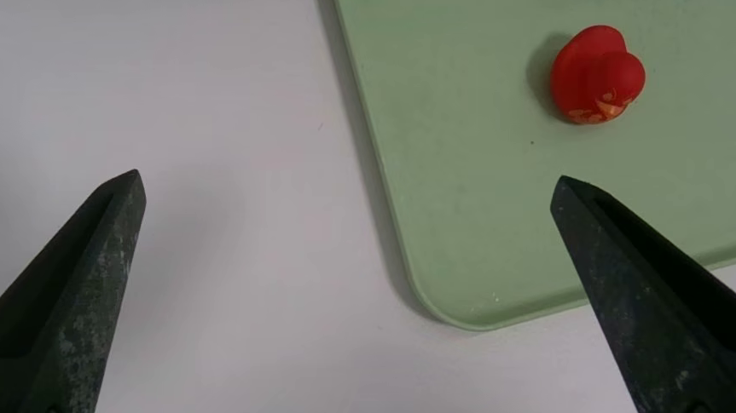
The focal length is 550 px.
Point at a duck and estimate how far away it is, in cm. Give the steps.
Pixel: (598, 74)
Edges: (569, 41), (620, 115)
Span in the image = sqrt((620 - 569)^2 + (115 - 41)^2) = 90 px
Actual span ≈ 4.7 cm
Distance from the camera = focal length * actual span / span in the image = 550 * 4.7 / 90 = 28.7 cm
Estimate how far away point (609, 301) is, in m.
0.10
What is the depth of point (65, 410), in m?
0.08
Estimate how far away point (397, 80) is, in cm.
29.1
